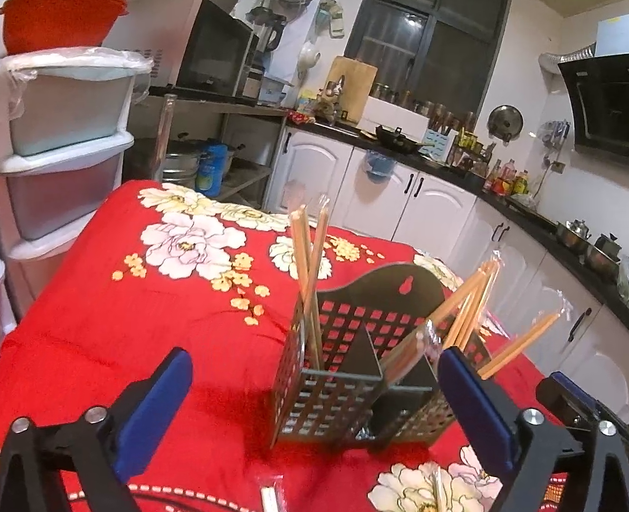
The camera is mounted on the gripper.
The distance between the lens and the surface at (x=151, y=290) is 34.2 centimetres.
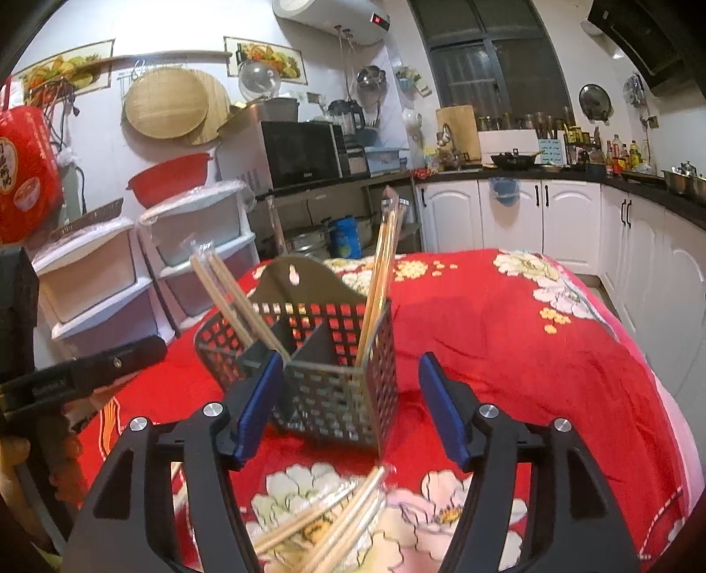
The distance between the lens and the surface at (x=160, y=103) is 66.4 centimetres.
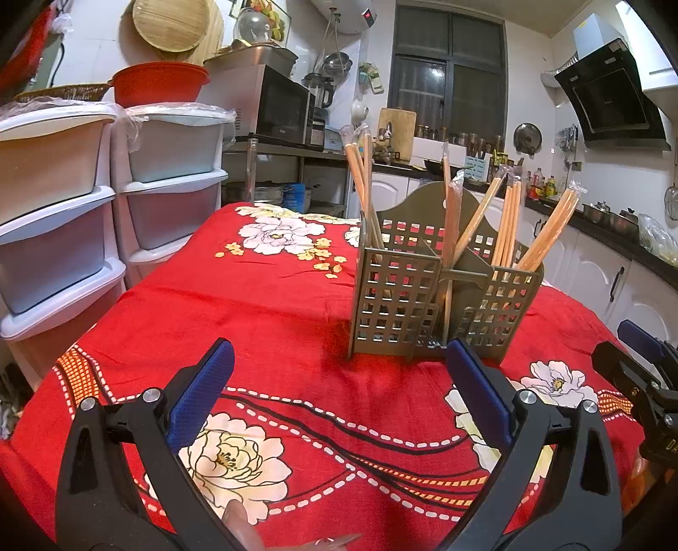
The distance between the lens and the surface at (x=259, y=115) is 70.3 centimetres.
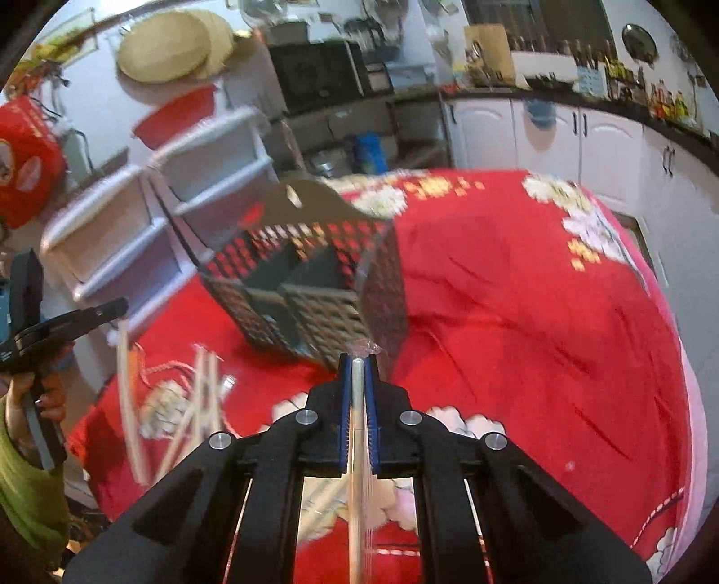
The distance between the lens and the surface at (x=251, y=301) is 22.5 centimetres.
